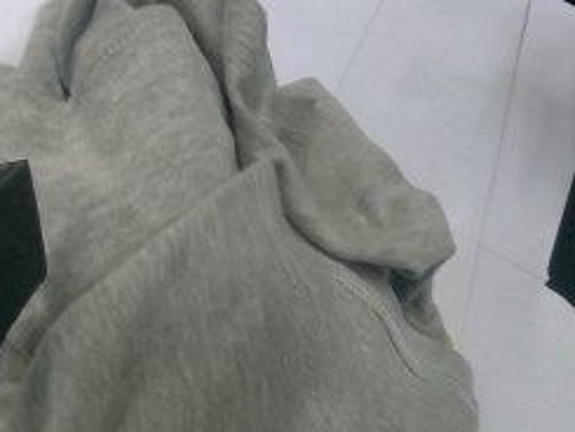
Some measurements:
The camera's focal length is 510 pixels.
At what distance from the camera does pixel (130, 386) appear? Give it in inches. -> It's roughly 3.8 inches from the lens.
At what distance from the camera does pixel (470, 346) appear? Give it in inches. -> It's roughly 8.3 inches from the lens.
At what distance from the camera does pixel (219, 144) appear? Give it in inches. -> It's roughly 4.8 inches from the lens.
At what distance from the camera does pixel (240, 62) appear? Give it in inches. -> It's roughly 5.7 inches from the lens.
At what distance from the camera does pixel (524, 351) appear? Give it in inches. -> It's roughly 8.6 inches from the lens.
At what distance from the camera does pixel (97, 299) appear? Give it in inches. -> It's roughly 3.8 inches from the lens.
